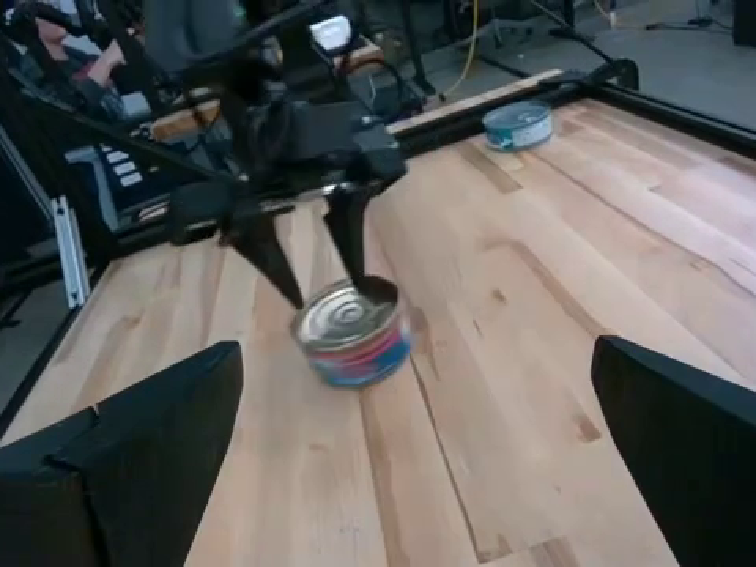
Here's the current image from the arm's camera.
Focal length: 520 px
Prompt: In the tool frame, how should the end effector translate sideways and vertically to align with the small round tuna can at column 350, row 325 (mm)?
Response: 33 to the left, 101 down

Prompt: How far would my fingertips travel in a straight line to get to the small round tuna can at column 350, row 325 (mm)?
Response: 257

